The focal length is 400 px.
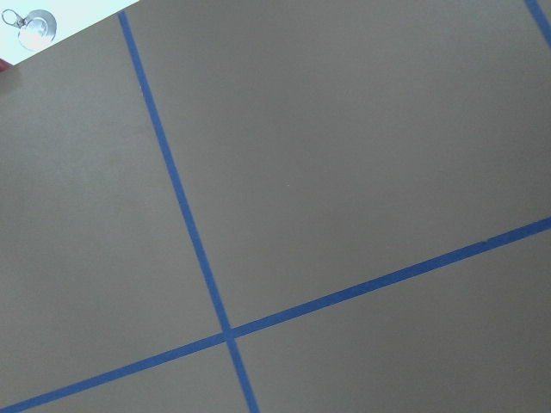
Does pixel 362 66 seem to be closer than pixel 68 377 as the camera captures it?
Yes

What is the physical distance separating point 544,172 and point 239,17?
344 mm

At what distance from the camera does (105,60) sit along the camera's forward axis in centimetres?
46.0

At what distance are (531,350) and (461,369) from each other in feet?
0.211

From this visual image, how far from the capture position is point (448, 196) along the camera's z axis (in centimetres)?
38.3

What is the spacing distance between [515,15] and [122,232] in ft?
1.501

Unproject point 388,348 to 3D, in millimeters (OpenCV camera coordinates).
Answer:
(108, 135, 382)

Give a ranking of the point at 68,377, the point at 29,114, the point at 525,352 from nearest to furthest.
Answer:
the point at 525,352 → the point at 68,377 → the point at 29,114

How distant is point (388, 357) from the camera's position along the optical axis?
38.1 cm

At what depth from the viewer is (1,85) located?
48.3 cm

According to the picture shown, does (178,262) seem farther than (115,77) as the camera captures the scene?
No

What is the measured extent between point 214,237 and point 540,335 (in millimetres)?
320

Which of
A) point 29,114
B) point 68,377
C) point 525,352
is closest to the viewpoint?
point 525,352

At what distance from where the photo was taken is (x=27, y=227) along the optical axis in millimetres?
461

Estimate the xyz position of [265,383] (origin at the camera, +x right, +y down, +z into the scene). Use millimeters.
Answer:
(-10, 175, 400)

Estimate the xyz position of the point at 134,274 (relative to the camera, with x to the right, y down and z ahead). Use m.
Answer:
(-0.152, 0.072, 0.433)

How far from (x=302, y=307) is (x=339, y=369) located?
6.8cm

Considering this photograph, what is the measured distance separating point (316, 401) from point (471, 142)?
292mm

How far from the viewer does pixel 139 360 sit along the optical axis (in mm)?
425

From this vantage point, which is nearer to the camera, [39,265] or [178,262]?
[178,262]

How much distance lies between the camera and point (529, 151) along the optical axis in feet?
1.224

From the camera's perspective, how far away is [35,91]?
0.474 m

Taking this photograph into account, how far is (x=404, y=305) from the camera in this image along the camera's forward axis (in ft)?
1.253
